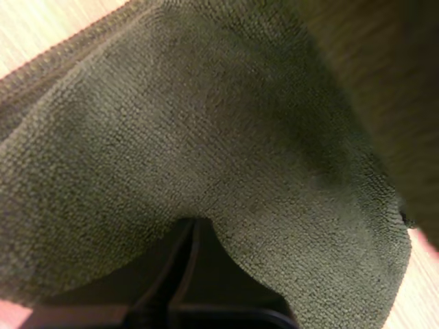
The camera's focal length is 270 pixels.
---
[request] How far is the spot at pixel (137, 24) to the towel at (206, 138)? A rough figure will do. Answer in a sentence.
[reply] The segment joining the spot at pixel (137, 24) and the towel at (206, 138) has a length of 6 cm.
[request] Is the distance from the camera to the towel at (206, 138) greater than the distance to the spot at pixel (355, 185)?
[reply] No.
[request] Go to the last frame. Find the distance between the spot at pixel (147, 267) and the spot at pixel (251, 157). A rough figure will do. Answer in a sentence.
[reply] The 3D distance between the spot at pixel (147, 267) and the spot at pixel (251, 157) comes to 8 cm.
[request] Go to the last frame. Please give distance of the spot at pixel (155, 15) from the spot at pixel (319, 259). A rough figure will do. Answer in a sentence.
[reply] The actual distance between the spot at pixel (155, 15) and the spot at pixel (319, 259) is close to 16 cm.
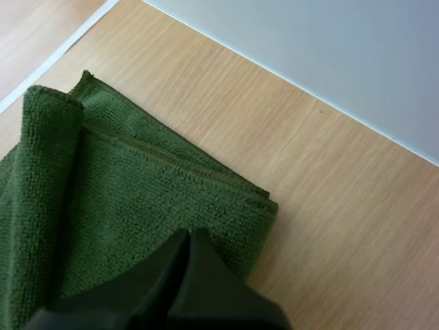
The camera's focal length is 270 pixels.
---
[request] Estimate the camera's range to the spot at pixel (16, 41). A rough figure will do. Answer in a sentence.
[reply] The distance from the camera to the spot at pixel (16, 41) is 25 cm.
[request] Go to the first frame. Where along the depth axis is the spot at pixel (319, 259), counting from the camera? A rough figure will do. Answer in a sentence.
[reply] In camera coordinates, the spot at pixel (319, 259) has a depth of 16 cm.
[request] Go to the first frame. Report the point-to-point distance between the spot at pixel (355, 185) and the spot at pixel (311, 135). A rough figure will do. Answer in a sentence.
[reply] The real-world distance between the spot at pixel (355, 185) and the spot at pixel (311, 135) is approximately 5 cm.
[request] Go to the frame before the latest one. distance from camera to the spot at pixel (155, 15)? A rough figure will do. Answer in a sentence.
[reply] The spot at pixel (155, 15) has a depth from the camera of 13 cm.
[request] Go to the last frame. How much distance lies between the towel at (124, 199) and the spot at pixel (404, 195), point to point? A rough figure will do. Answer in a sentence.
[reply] From the towel at (124, 199) to the spot at pixel (404, 195) it is 15 cm.
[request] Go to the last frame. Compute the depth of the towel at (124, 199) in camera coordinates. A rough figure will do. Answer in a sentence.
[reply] Seen from the camera, the towel at (124, 199) lies at a depth of 15 cm.
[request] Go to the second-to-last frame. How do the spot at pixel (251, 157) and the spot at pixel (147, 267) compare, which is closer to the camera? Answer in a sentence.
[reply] When the spot at pixel (251, 157) and the spot at pixel (147, 267) are compared by distance to the camera, the closer is the spot at pixel (147, 267).
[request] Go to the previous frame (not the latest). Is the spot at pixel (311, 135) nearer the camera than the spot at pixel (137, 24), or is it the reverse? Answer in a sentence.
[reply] For the spot at pixel (311, 135) versus the spot at pixel (137, 24), closer to the camera is the spot at pixel (137, 24).
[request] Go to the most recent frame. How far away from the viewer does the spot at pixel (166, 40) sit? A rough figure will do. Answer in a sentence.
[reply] From the lens, the spot at pixel (166, 40) is about 21 cm away.
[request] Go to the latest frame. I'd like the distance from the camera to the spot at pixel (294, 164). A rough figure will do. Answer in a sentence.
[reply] The camera is separated from the spot at pixel (294, 164) by 15 cm.
